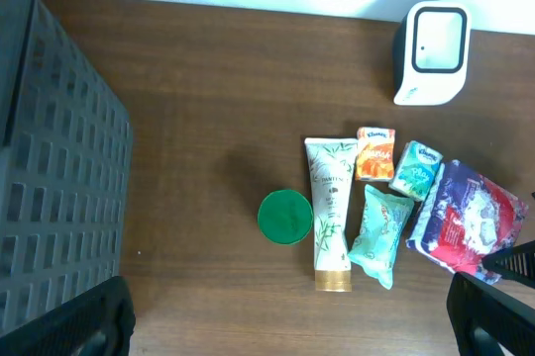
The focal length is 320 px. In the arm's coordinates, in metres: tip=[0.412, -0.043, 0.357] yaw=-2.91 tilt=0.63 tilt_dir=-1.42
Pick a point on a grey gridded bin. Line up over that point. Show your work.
Grey gridded bin: at (52, 171)
Going straight down, the gripper lands at: (275, 247)
Gap right in the picture ≈ -0.190 m
Gap up in the picture ≈ 0.065 m
Picture right, in the arm's axes = (cos(yaw), sin(yaw)) = (cos(-2.91), sin(-2.91)) = (-0.973, -0.230)
Picture up, in the arm's axes = (-sin(yaw), cos(yaw)) = (0.230, -0.973)
Move = gap right × picture right + gap up × picture up = -0.190 × (-0.973, -0.230) + 0.065 × (0.230, -0.973) = (0.200, -0.020) m
Target = tip + move = (0.412, -0.043) + (0.200, -0.020) = (0.612, -0.063) m
Distance to move = √(0.200² + (-0.020)²) = 0.201 m
Lined up before moving (within 0.02 m)? 0.201 ≥ 0.02, so no
